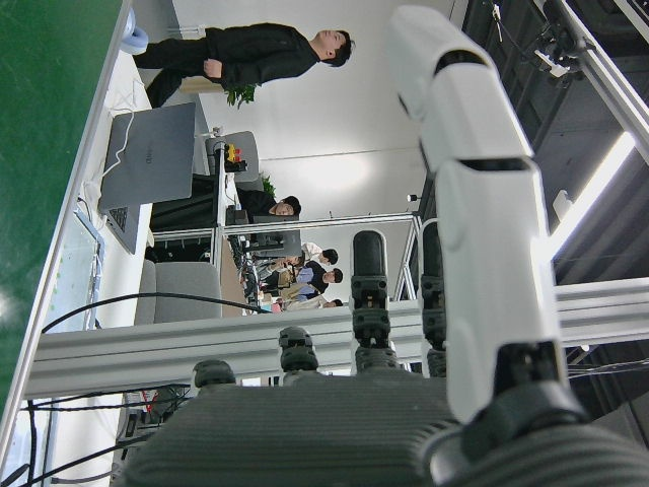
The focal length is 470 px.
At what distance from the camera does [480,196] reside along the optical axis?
77 millimetres

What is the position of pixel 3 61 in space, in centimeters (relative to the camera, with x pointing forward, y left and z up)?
(34.3, 23.7, 13.6)

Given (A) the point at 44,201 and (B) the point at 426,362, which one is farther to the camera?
(A) the point at 44,201

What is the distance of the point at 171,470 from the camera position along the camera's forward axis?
7.6 cm

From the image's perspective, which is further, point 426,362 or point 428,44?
point 426,362

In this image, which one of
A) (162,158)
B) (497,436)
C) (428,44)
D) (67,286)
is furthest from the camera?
(162,158)

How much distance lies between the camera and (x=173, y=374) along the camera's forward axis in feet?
1.547

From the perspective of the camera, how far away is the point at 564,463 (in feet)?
0.208

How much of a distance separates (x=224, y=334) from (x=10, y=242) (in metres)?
0.219

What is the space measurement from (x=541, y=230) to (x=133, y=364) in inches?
18.64

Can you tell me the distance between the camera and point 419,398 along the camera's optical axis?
0.309 feet

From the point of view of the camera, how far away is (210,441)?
0.265ft

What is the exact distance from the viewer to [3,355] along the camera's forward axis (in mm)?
314

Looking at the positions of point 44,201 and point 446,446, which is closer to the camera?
point 446,446

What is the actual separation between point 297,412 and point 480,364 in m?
0.036

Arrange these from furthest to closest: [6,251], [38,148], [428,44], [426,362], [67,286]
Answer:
[67,286]
[38,148]
[6,251]
[426,362]
[428,44]

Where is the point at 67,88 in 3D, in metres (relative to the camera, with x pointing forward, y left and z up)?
(0.441, 0.243, 0.149)

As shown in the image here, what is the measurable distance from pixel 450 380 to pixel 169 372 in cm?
44.2

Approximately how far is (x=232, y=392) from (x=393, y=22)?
0.283 feet

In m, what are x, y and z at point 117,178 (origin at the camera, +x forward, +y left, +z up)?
(1.153, 0.512, 0.169)

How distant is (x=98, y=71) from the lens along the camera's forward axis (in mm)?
522

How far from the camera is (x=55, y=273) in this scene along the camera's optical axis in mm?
392

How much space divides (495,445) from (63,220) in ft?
1.413
